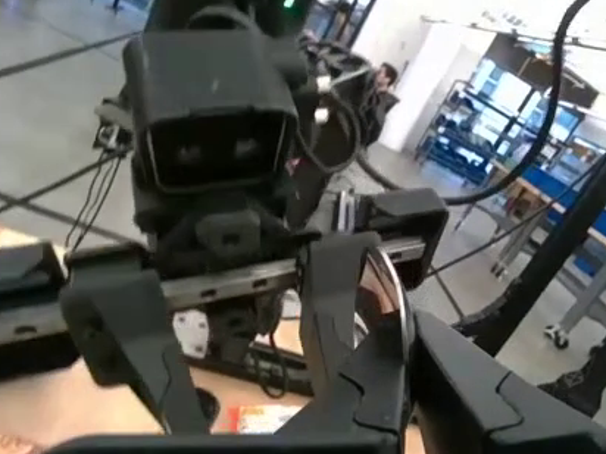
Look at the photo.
[request] Depth of the spot at pixel <552, 316> from the viewer? I need it in metres.
[reply] 4.01
[request] the depth at the spot at pixel <5, 72>? I need it in metres.
[reply] 3.59
[request] The spot at pixel <190, 75>: more than 0.1 m from the lens or not? Yes or no?
[reply] yes
